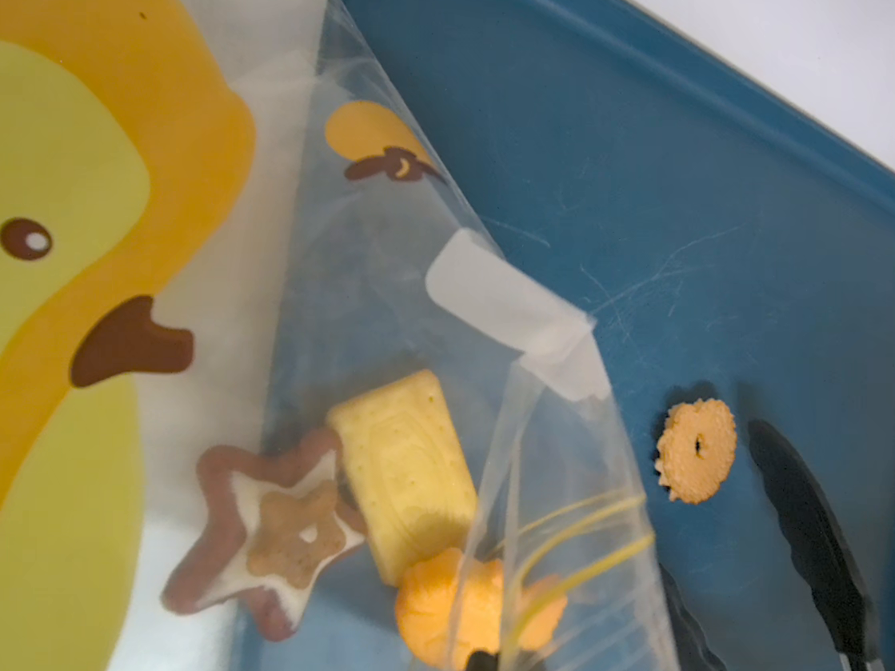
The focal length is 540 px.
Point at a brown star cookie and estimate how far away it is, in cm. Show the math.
Location: (281, 525)
Endpoints: (208, 509), (353, 549)
Apparent span = sqrt((353 - 208)**2 + (549 - 509)**2) = 150 px
Real span ~ 3.7 cm
Depth = focal length * real span / apparent span = 540 * 3.7 / 150 = 13.3 cm
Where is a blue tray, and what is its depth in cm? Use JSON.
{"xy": [767, 271], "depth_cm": 24.6}
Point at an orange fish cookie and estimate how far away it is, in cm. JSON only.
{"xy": [697, 445], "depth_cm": 23.2}
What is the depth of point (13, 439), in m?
0.113
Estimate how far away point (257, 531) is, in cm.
13.4
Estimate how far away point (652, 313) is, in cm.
21.4
